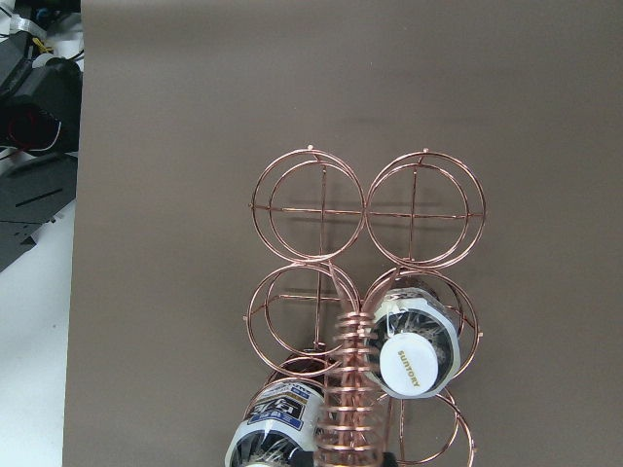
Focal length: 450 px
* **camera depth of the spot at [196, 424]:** 18.5 inches
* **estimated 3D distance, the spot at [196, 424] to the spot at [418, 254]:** 11.4 inches
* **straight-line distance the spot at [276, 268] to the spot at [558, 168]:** 11.6 inches
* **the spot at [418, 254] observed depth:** 17.8 inches
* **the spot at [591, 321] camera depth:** 17.1 inches
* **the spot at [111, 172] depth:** 19.1 inches
